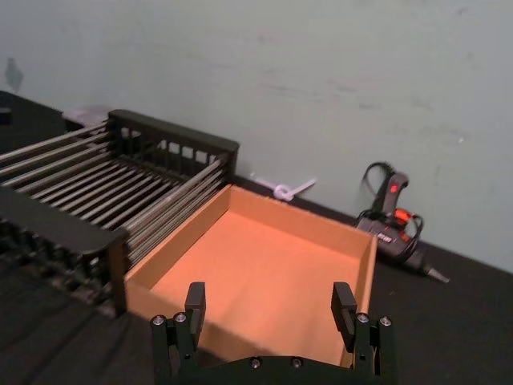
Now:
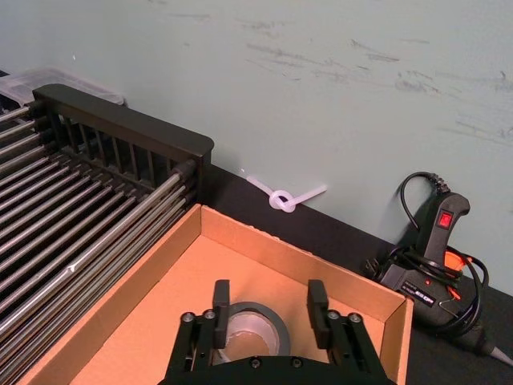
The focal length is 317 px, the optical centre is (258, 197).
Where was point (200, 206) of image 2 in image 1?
[230, 186]
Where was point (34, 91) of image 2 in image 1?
[109, 113]
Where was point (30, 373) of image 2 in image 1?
[144, 258]
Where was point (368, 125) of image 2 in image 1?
[341, 132]
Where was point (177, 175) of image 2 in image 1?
[217, 161]
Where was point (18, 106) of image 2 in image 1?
[82, 127]
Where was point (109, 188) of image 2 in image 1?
[159, 180]
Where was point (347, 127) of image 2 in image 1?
[327, 134]
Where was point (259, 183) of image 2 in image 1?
[265, 181]
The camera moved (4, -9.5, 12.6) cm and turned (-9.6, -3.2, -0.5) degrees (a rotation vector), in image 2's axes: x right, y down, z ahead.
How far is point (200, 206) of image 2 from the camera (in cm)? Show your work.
Match in image 1: (230, 186)
Lens distortion: small
Corrected for the turn = (230, 186) rotated by (9.6, 3.2, 0.5) degrees = (248, 132)
Disparity in y = 132 - 206 = -74 px
Pixels from centre = 132 - 197 = -65 px
Depth = (focal length × move down - pixels from centre × move ahead) / disparity = (317 × (-9.5) - (-65) × 12.6) / (-74) = (-3011.5 - (-819)) / (-74) = -2192.5 / (-74) = 29.6 cm
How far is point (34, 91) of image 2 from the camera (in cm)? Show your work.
Match in image 1: (109, 113)
Lens distortion: small
Corrected for the turn = (109, 113) rotated by (9.6, 3.2, 0.5) degrees = (123, 55)
Disparity in x = 123 - 34 = 89 px
Pixels from centre = 123 - 258 = -135 px
Depth = (focal length × move right - pixels from centre × move ahead) / disparity = (317 × 4 - (-135) × 12.6) / 89 = (1268 - (-1701)) / 89 = 2969 / 89 = 33.4 cm
